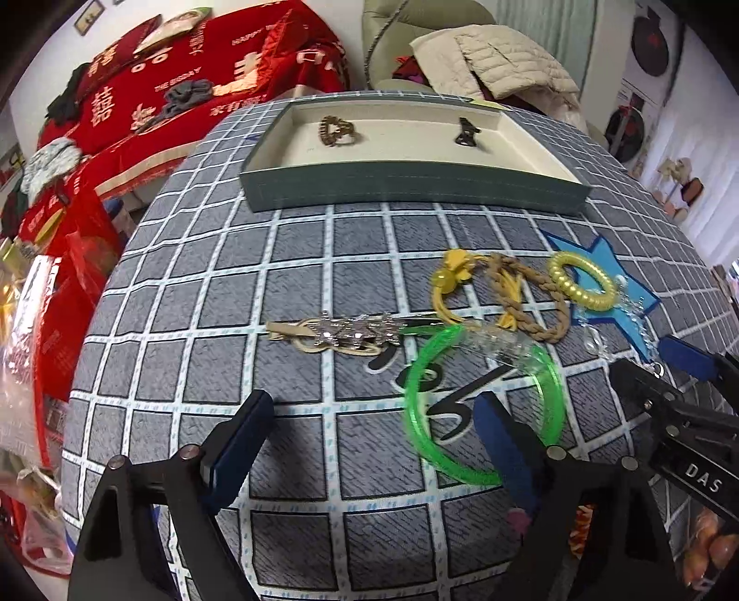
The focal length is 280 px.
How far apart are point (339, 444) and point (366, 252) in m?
0.111

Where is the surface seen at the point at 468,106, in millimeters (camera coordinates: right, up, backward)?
(129, 285, -293)

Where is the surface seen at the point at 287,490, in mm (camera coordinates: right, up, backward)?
(-35, -72, -98)

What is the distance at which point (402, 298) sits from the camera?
152 mm

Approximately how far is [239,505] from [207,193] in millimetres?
253

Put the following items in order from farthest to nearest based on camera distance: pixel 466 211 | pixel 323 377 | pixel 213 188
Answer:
pixel 213 188
pixel 466 211
pixel 323 377

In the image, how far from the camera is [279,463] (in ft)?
0.343

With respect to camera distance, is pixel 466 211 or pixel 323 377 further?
pixel 466 211

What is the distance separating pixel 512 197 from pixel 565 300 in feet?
0.316

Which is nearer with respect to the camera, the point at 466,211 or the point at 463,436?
the point at 463,436

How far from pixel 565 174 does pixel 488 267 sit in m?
0.182

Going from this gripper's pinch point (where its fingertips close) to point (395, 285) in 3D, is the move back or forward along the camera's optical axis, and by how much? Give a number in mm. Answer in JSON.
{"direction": "forward", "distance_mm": 26}

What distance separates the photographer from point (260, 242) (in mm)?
177

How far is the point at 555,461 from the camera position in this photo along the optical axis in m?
0.063

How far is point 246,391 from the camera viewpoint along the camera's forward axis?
0.399 ft

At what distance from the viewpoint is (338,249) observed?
6.77 inches

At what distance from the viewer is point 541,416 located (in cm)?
11.4

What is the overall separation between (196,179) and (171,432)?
259mm

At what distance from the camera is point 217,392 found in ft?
0.395

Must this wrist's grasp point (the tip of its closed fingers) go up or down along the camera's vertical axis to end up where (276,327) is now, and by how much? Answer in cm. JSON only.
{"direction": "up", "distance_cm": 3.0}

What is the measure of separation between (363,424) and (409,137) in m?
0.293

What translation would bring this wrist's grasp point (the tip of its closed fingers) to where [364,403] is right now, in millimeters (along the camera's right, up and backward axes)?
(-3, -3, 10)

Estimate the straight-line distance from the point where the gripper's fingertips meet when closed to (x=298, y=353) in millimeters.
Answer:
39

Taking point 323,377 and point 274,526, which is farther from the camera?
point 323,377

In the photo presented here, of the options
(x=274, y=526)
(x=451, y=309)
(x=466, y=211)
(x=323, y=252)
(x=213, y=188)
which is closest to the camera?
(x=274, y=526)

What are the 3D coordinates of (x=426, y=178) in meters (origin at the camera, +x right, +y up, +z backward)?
(0.038, 0.097, -0.182)

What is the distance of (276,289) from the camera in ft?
0.507
